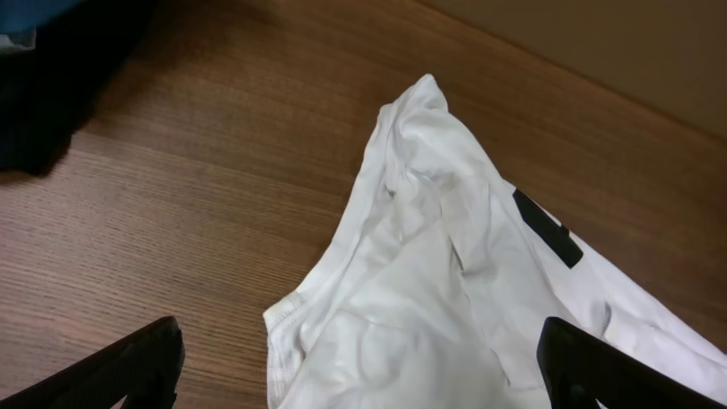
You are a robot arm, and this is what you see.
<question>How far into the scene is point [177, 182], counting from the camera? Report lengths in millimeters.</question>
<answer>261 mm</answer>
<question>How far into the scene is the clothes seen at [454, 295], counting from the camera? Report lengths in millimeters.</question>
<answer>282 mm</answer>
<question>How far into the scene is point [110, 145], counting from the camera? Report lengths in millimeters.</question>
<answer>255 mm</answer>
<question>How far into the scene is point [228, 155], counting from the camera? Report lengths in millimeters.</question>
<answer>277 mm</answer>
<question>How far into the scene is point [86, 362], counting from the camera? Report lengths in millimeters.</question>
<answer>68 mm</answer>
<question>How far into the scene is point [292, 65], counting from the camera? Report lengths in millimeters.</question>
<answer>317 mm</answer>
